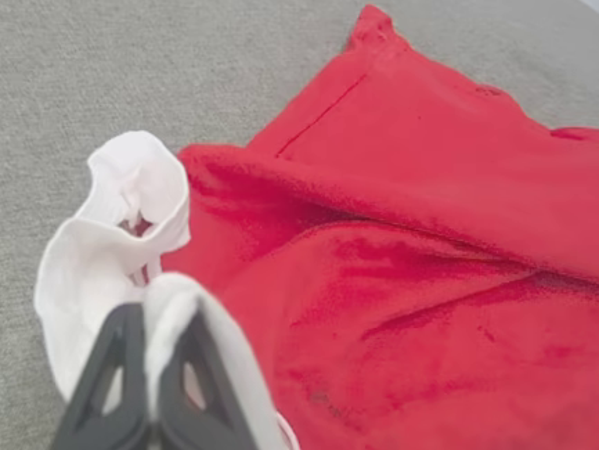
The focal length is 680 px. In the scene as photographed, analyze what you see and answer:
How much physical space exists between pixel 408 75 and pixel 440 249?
13.9 centimetres

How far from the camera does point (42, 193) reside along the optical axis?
245mm

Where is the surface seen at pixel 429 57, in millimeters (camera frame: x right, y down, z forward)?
(80, -104, 449)

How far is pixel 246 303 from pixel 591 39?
0.484m

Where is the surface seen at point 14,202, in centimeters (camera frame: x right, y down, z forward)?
(-10.3, -0.9, 23.6)

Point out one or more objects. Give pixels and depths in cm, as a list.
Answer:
- white sleeve (114, 238): 14.3 cm

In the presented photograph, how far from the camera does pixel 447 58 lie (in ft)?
1.500

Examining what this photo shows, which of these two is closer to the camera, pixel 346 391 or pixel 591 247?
pixel 346 391

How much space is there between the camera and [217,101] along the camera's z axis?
1.069 feet

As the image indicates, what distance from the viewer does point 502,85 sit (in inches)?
18.06

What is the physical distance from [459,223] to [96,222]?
175 millimetres

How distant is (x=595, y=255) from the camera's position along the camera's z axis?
1.017 ft

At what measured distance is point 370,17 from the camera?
0.429m

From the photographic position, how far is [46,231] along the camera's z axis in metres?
0.234

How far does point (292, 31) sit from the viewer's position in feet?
1.339

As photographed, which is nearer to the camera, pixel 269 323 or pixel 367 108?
pixel 269 323

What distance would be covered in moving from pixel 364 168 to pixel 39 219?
0.153 meters

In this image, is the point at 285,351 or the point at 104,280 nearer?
the point at 104,280
